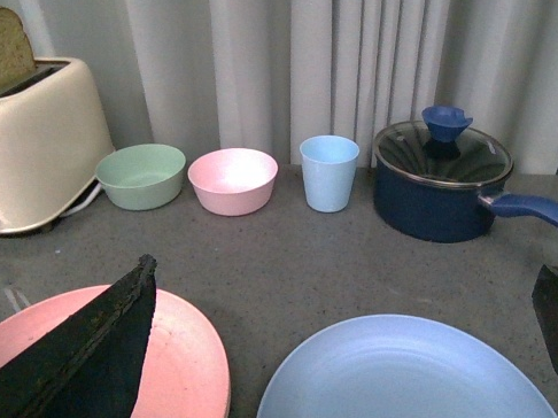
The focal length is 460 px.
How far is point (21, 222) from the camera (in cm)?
52.6
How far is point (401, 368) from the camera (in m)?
0.390
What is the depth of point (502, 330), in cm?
43.7
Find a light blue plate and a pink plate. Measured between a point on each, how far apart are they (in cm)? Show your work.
Light blue plate: pixel (407, 389), depth ≈ 37.4 cm
Pink plate: pixel (184, 365), depth ≈ 37.8 cm
Difference across the image ≈ 18.5 cm
Depth difference = 37.8 - 37.4 = 0.4 cm
Straight-line distance = √(difference across the image² + depth difference²) = √(18.5² + 0.4²) = 18.5 cm
